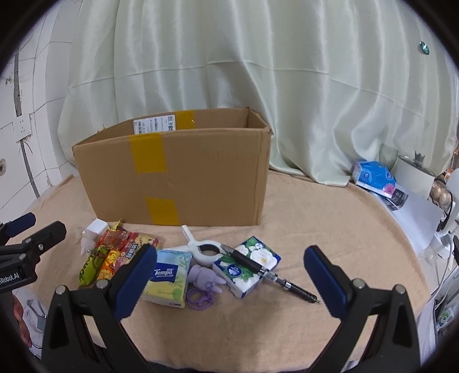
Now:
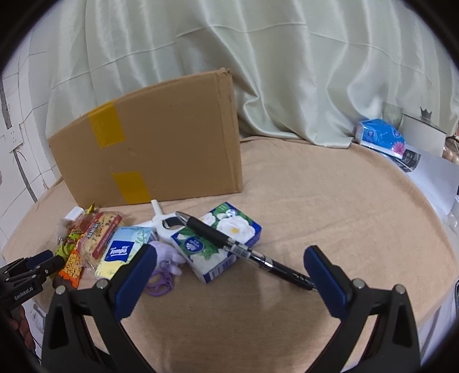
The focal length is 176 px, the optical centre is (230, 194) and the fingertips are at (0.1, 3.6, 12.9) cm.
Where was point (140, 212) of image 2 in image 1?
[169, 234]
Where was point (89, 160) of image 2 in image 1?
[121, 180]
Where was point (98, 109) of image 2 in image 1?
[142, 136]
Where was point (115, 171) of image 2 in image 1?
[149, 195]
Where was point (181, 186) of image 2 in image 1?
[210, 216]
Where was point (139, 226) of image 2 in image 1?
[177, 250]
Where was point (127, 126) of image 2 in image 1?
[171, 160]
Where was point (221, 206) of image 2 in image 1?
[251, 239]
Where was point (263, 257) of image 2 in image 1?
[284, 280]
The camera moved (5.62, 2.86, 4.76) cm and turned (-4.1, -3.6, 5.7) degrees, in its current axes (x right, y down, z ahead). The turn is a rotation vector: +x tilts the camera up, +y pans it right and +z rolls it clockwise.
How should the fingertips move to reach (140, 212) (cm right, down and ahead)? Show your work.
In image 1: (169, 234)
Lens distortion: too large to triangulate
Estimated depth ≈ 23.8 cm
Right of the camera ≈ -13.4 cm
Down from the camera ≈ 2.7 cm
From the fingertips = (right, down, depth) − fingertips = (-13.4, 2.7, 23.8) − (0.1, 3.6, 12.9) = (-13.5, -0.9, 10.9) cm
If I closed now, would that point be between the fingertips? no
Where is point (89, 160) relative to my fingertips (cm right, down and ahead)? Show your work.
In image 1: (121, 180)
Lens distortion: too large to triangulate
Estimated depth ≈ 19.9 cm
Right of the camera ≈ -21.6 cm
Down from the camera ≈ -5.2 cm
From the fingertips = (right, down, depth) − fingertips = (-21.6, -5.2, 19.9) − (0.1, 3.6, 12.9) = (-21.7, -8.8, 7.0) cm
If I closed now, would that point be between the fingertips? no
